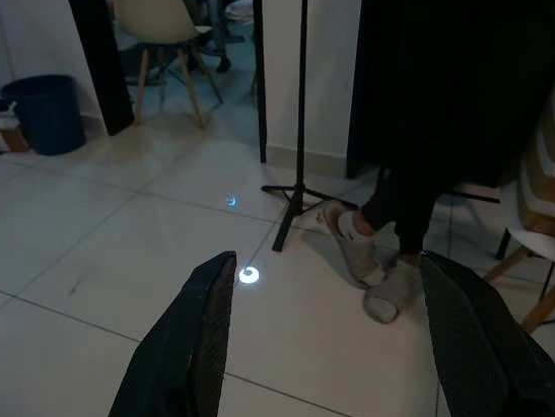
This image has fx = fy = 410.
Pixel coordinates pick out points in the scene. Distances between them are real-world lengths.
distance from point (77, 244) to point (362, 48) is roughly 40.1 inches
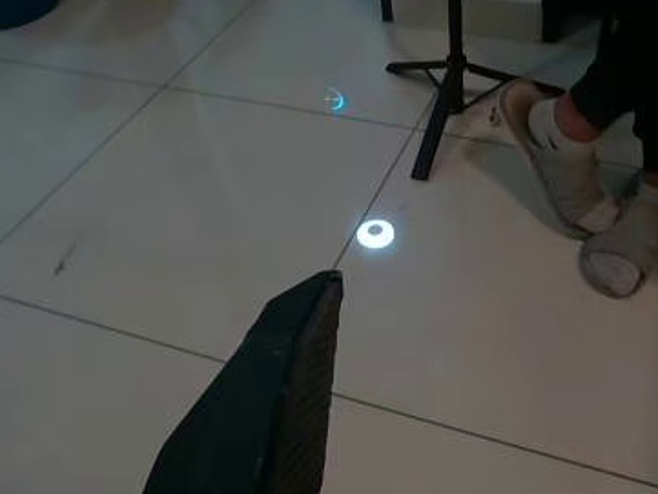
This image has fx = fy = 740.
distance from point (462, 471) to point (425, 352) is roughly 6.5 inches
